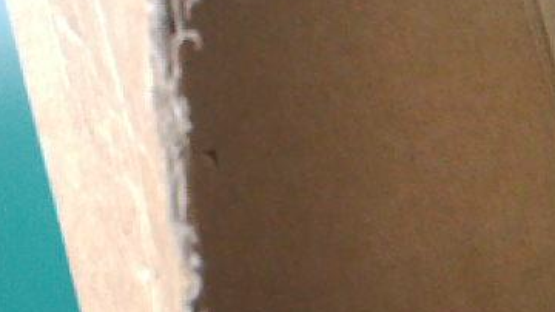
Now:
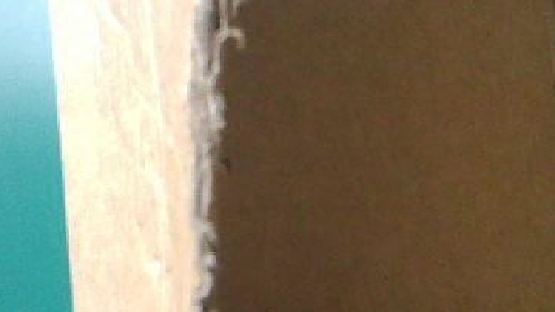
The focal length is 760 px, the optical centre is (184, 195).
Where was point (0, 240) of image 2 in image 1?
out of view
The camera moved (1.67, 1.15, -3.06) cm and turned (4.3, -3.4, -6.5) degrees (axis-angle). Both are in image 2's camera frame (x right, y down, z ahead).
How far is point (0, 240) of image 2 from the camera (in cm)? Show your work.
In image 1: out of view, so can't triangulate
Depth by eye ≈ 55.2 cm
